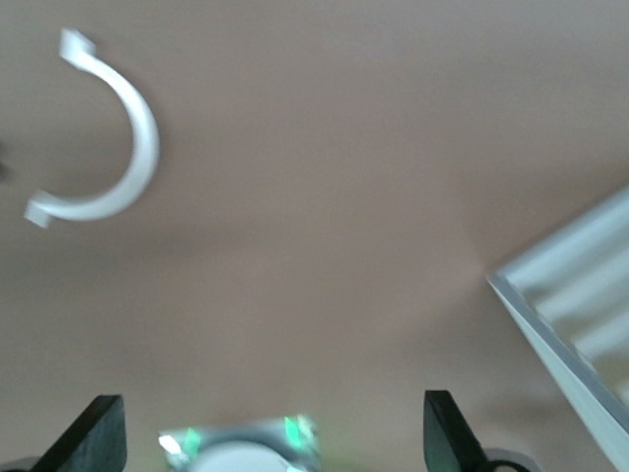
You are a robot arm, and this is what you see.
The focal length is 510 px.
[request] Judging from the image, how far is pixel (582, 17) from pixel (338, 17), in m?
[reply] around 0.246 m
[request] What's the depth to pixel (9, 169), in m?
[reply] around 0.509 m
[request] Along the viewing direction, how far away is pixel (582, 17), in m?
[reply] around 0.498 m
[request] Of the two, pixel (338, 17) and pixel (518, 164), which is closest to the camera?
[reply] pixel (338, 17)
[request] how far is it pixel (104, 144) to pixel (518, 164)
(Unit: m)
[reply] around 0.441 m
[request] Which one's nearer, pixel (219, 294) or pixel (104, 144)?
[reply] pixel (104, 144)
